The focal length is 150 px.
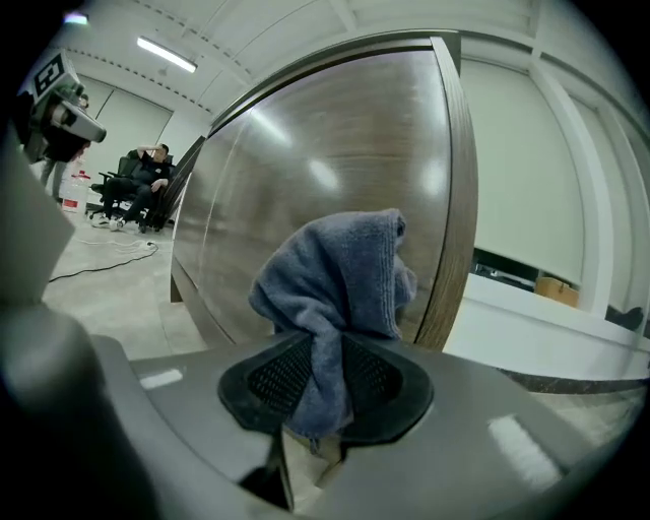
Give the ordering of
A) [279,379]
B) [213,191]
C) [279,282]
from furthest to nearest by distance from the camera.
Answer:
[213,191] → [279,282] → [279,379]

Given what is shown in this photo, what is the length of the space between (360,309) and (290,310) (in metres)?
0.05

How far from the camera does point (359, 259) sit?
0.293ft

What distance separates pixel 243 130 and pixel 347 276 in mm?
356

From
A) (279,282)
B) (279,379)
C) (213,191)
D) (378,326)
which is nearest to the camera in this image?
(279,379)

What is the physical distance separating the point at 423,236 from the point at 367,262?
40 mm

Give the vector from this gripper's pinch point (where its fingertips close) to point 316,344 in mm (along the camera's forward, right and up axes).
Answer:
(-12, -3, -6)

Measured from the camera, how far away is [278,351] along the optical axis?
0.07 meters

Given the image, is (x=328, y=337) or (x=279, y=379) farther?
(x=328, y=337)

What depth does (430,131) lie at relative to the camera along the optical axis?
84 mm

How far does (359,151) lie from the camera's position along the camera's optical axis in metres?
0.11

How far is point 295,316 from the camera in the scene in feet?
0.33

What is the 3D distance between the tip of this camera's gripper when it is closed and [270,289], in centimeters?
4.8

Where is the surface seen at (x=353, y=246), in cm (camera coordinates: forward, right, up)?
(9.0, 1.4, 0.7)

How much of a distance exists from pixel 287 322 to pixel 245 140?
30.7 cm

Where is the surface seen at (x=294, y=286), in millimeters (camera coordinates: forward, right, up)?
(104, -26, -21)

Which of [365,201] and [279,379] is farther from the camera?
[365,201]

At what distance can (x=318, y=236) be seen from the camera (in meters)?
0.10

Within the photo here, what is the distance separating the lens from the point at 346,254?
0.301 ft

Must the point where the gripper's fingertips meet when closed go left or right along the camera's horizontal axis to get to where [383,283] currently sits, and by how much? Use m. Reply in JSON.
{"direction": "right", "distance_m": 0.037}

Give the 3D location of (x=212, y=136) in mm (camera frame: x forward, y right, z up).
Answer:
(355, -399, 409)

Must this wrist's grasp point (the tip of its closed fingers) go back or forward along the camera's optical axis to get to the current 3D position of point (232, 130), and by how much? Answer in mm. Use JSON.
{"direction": "forward", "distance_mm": 161}

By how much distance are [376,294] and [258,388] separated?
3.08 inches

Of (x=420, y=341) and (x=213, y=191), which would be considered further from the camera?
(x=213, y=191)

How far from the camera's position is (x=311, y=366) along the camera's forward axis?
94 mm

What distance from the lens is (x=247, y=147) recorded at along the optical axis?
0.20 m
